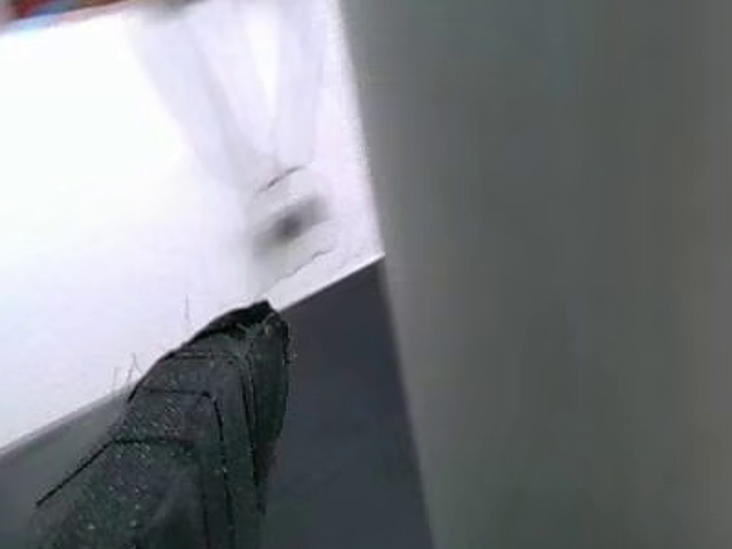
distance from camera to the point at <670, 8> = 0.030 m
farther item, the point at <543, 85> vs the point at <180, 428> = the point at <180, 428>
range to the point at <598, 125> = 0.032 m
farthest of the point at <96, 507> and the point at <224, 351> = the point at <224, 351>
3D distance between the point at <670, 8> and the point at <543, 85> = 0.006 m
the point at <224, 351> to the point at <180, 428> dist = 0.016 m
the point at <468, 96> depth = 0.035 m
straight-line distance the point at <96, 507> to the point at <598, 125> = 0.054 m
